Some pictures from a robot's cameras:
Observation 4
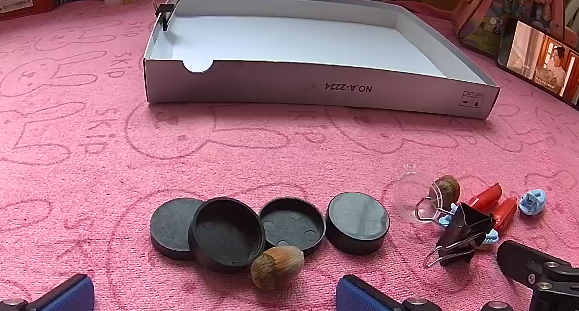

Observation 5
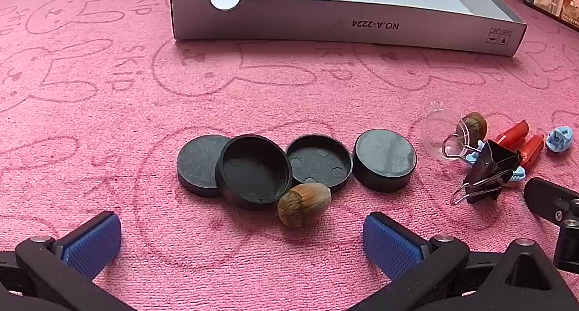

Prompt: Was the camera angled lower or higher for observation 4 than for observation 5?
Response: Higher

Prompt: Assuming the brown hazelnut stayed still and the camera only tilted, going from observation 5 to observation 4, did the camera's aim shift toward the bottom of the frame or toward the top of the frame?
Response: Toward the top of the frame

